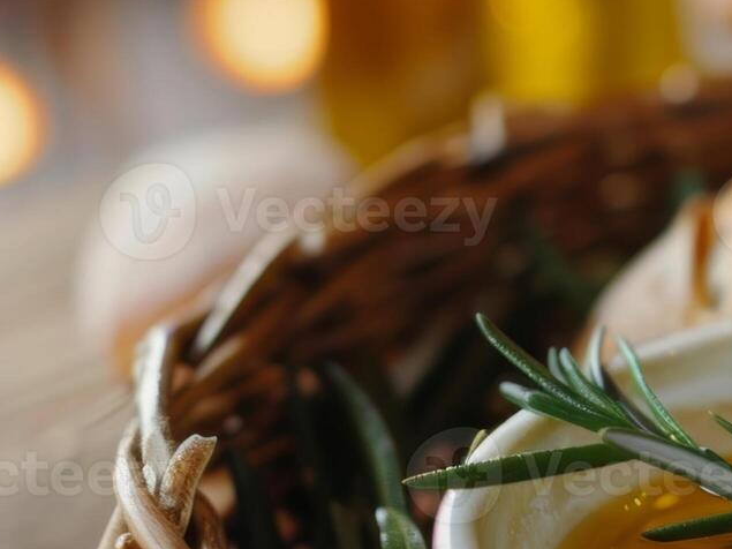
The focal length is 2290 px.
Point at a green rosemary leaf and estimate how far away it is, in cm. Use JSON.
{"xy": [518, 468], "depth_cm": 24.2}
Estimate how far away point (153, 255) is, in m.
0.367
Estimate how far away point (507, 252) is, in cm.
35.7
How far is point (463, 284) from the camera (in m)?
0.349
